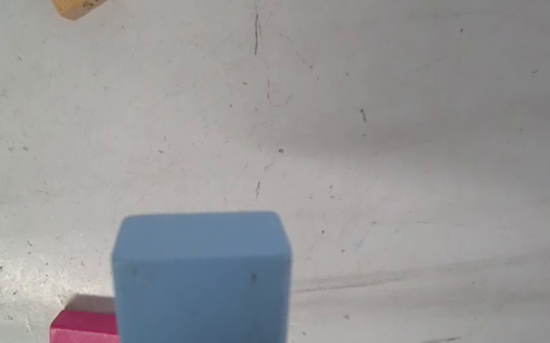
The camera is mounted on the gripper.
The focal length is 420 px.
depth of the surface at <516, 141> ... 0.183 metres
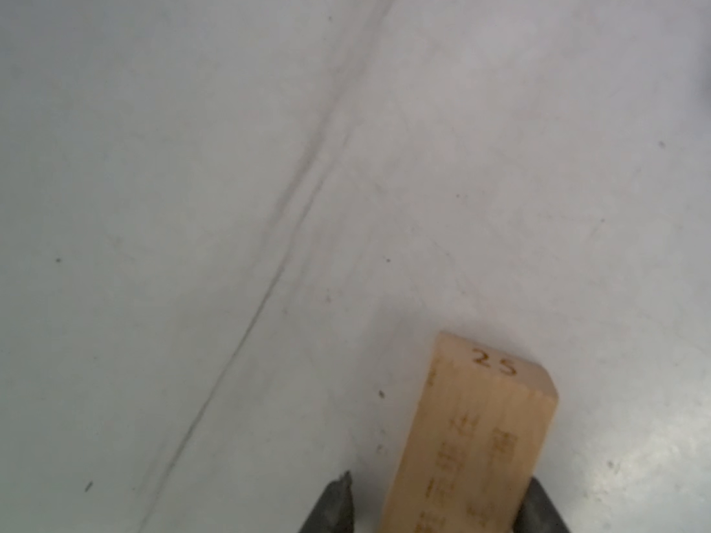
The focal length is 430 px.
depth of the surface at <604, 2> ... 0.070 metres
